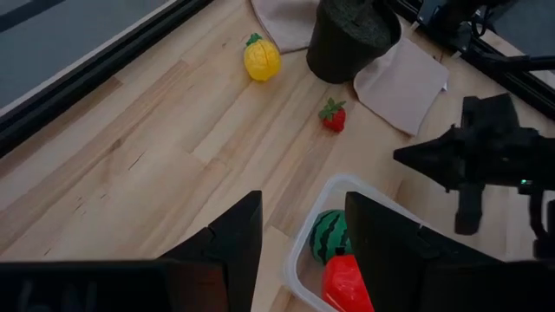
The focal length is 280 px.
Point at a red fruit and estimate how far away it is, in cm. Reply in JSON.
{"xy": [332, 115], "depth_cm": 38.0}
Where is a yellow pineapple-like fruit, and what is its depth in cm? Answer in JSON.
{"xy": [263, 61], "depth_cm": 36.4}
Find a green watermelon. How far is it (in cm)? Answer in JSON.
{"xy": [328, 237], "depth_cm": 27.1}
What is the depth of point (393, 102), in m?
0.457
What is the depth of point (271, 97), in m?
0.390
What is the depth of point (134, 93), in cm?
32.9
